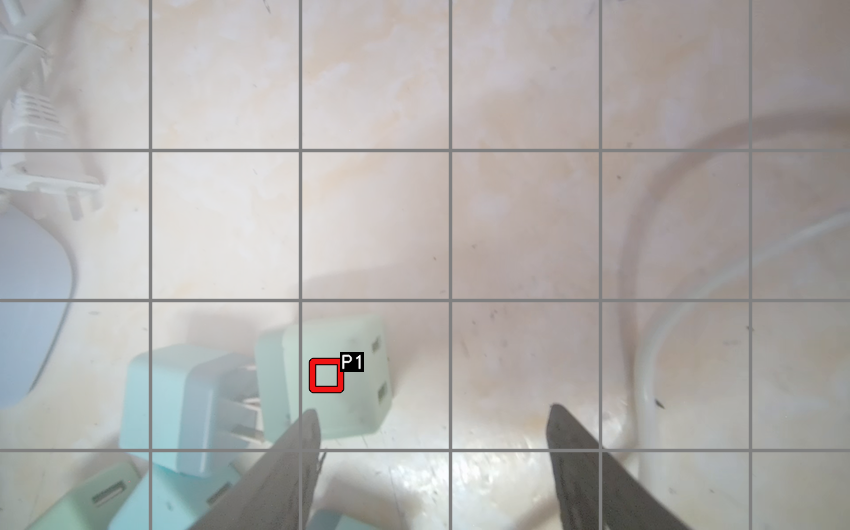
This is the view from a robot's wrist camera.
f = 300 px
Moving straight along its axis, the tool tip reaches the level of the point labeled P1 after 20 mm.
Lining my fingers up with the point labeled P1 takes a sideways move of 37 mm left.
